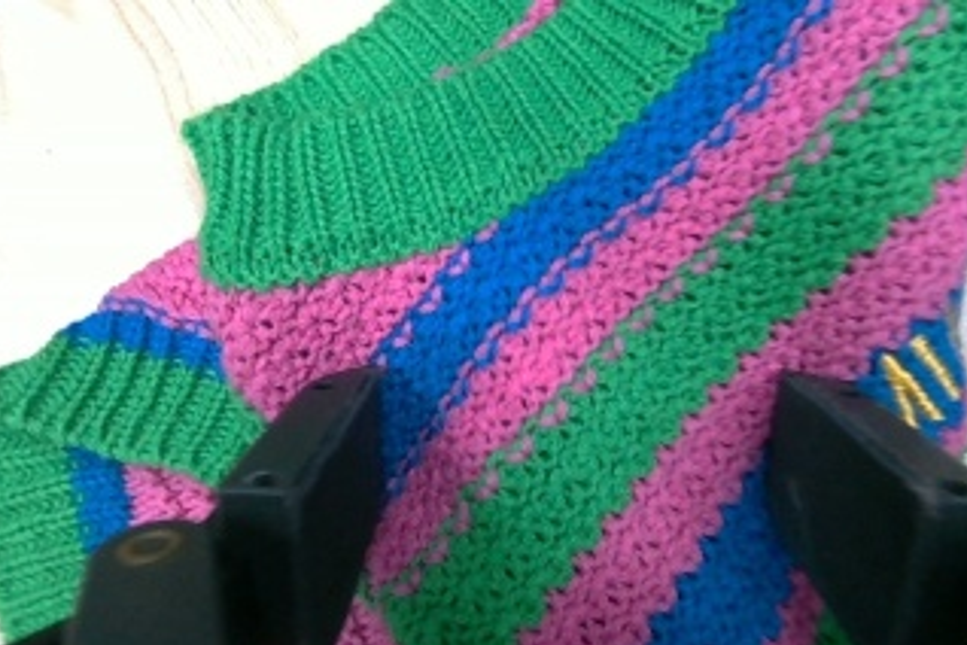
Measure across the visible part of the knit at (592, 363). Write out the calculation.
Real size: about 12.9 cm
Endpoints: (13, 363), (962, 363)
Size in the image = 962 - 13 = 949 px
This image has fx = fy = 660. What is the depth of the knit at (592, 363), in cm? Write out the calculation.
Depth = focal length * real size / size in the image = 660 * 12.9 / 949 = 9.0 cm
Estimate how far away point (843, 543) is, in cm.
6.9
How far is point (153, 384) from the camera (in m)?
0.096
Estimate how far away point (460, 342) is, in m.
0.088
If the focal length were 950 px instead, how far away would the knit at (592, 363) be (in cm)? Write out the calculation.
Depth = focal length * real size / size in the image = 950 * 12.9 / 949 = 12.9 cm
